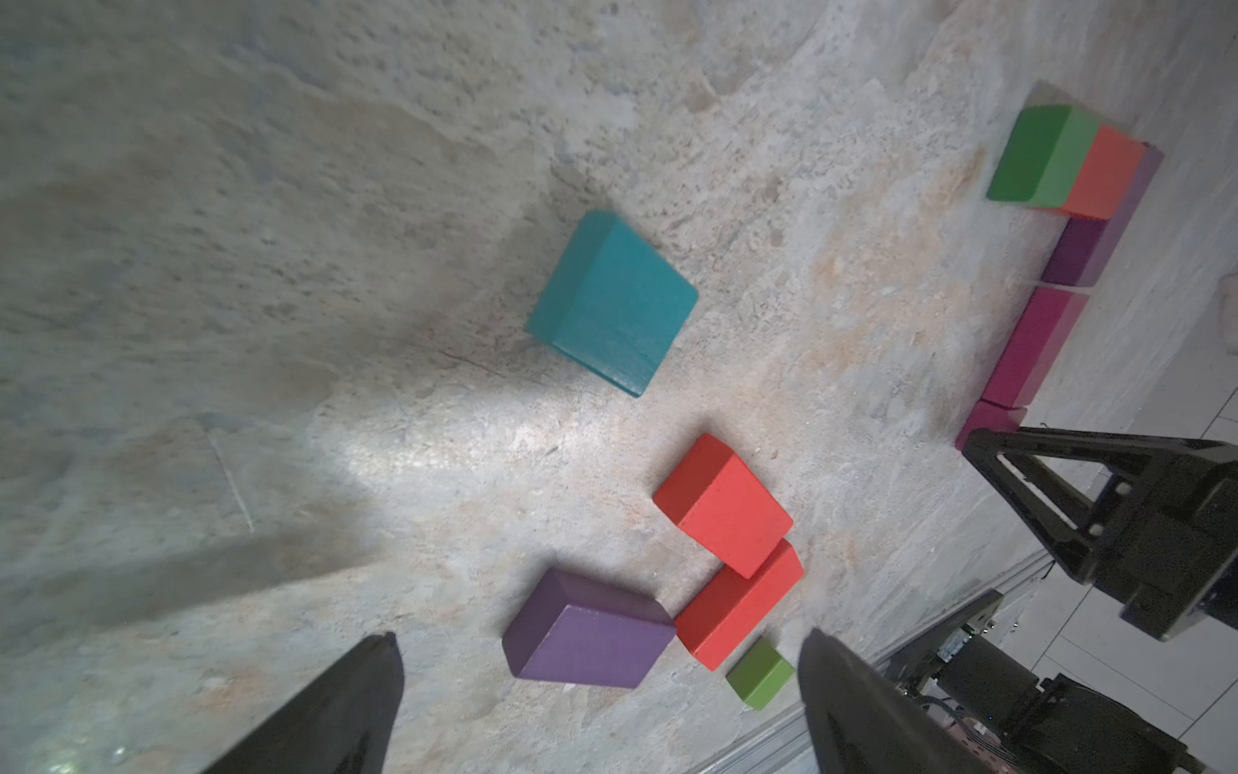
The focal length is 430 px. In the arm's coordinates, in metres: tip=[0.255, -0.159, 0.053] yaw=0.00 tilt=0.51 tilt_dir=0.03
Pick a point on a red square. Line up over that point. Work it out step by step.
Red square: pixel (716, 501)
Where the gripper would land: (533, 529)
Gap right in the image ≈ 0.058 m
Gap up in the image ≈ -0.002 m
Image right, in the arm's axes = (cos(yaw), sin(yaw)) = (cos(0.00), sin(0.00)) = (1.000, 0.000)
Image up, in the arm's axes = (-sin(yaw), cos(yaw)) = (0.000, 1.000)
Move = gap right × image right + gap up × image up = 0.058 × (1.000, 0.000) + (-0.002) × (0.000, 1.000) = (0.058, -0.002) m
Target = tip + move = (0.255, -0.159) + (0.058, -0.002) = (0.313, -0.161) m
Length of the move = √(0.058² + (-0.002)²) = 0.058 m
Lined up before the move (within 0.02 m)? 0.058 ≥ 0.02, so no
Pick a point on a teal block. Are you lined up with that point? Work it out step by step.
Teal block: pixel (616, 302)
Where the gripper would land: (533, 529)
Gap right in the image ≈ 0.018 m
Gap up in the image ≈ 0.064 m
Image right, in the arm's axes = (cos(yaw), sin(yaw)) = (cos(0.00), sin(0.00)) = (1.000, 0.000)
Image up, in the arm's axes = (-sin(yaw), cos(yaw)) = (0.000, 1.000)
Move = gap right × image right + gap up × image up = 0.018 × (1.000, 0.000) + 0.064 × (0.000, 1.000) = (0.018, 0.064) m
Target = tip + move = (0.255, -0.159) + (0.018, 0.064) = (0.273, -0.095) m
Length of the move = √(0.018² + 0.064²) = 0.066 m
Lined up (within 0.02 m)? 0.066 ≥ 0.02, so no
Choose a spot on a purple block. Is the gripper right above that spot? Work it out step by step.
Purple block: pixel (590, 633)
Where the gripper would land: (533, 529)
Gap right in the image ≈ 0.012 m
Gap up in the image ≈ -0.034 m
Image right, in the arm's axes = (cos(yaw), sin(yaw)) = (cos(0.00), sin(0.00)) = (1.000, 0.000)
Image up, in the arm's axes = (-sin(yaw), cos(yaw)) = (0.000, 1.000)
Move = gap right × image right + gap up × image up = 0.012 × (1.000, 0.000) + (-0.034) × (0.000, 1.000) = (0.012, -0.034) m
Target = tip + move = (0.255, -0.159) + (0.012, -0.034) = (0.267, -0.193) m
Length of the move = √(0.012² + (-0.034)²) = 0.036 m
Lined up (within 0.02 m)? 0.036 ≥ 0.02, so no
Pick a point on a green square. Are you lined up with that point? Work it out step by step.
Green square: pixel (1055, 130)
Where the gripper would land: (533, 529)
Gap right in the image ≈ 0.198 m
Gap up in the image ≈ 0.102 m
Image right, in the arm's axes = (cos(yaw), sin(yaw)) = (cos(0.00), sin(0.00)) = (1.000, 0.000)
Image up, in the arm's axes = (-sin(yaw), cos(yaw)) = (0.000, 1.000)
Move = gap right × image right + gap up × image up = 0.198 × (1.000, 0.000) + 0.102 × (0.000, 1.000) = (0.198, 0.102) m
Target = tip + move = (0.255, -0.159) + (0.198, 0.102) = (0.453, -0.057) m
Length of the move = √(0.198² + 0.102²) = 0.223 m
Lined up (within 0.02 m)? 0.223 ≥ 0.02, so no
